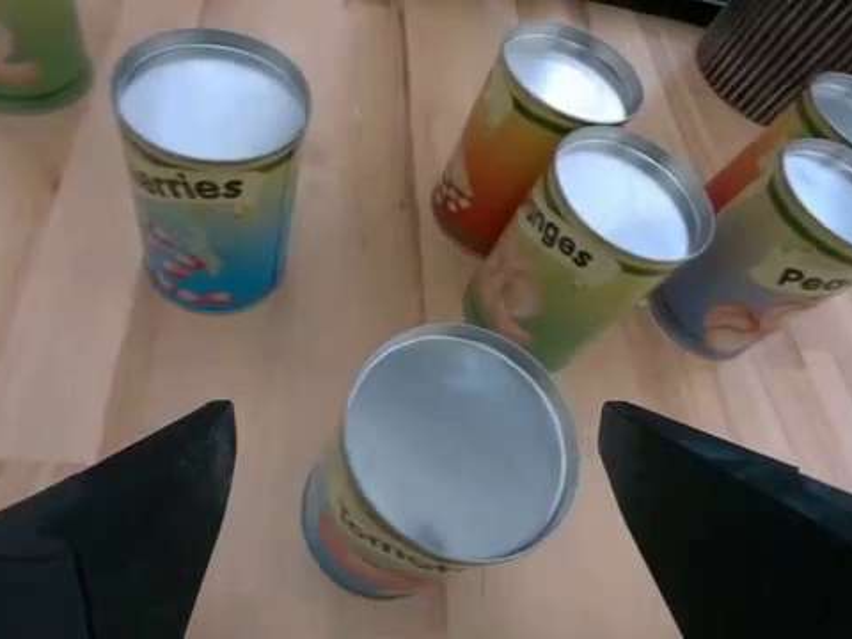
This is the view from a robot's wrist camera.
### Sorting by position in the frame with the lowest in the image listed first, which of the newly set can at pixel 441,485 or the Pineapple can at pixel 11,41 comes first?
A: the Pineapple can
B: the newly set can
B

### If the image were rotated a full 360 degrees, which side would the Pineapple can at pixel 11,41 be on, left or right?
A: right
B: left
B

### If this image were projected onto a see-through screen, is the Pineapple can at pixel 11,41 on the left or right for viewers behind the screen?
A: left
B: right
B

